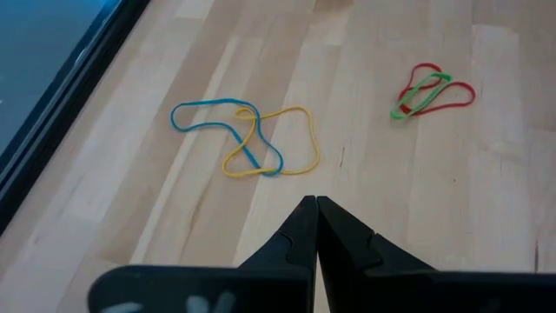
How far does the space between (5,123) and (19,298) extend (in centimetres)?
22.3

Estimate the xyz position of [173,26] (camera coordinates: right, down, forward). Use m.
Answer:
(-0.145, -0.180, 0.379)

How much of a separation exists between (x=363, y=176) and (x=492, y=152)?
122mm

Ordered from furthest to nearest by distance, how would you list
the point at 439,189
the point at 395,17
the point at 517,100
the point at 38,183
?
1. the point at 395,17
2. the point at 38,183
3. the point at 517,100
4. the point at 439,189

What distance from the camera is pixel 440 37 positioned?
0.321 metres

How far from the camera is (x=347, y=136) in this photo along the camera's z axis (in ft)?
0.931

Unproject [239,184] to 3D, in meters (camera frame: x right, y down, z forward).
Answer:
(-0.040, 0.025, 0.275)

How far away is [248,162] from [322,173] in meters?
0.074

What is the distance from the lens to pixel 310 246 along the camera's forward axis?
6.6 centimetres

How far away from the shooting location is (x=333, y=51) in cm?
33.0

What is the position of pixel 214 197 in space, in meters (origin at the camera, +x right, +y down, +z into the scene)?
(-0.064, 0.037, 0.273)

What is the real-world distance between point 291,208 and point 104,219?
185mm

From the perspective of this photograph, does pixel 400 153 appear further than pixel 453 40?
No

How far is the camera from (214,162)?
0.288 meters

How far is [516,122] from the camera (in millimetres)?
269

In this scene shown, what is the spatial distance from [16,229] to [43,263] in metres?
0.053

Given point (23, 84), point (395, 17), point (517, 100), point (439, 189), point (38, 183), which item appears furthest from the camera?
point (23, 84)

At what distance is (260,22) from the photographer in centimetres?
36.4

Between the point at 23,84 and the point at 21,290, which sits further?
the point at 23,84

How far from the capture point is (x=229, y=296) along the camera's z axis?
0.117 ft

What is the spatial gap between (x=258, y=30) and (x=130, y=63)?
0.557 feet

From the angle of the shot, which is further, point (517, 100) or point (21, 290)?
point (517, 100)

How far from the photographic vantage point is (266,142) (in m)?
0.291
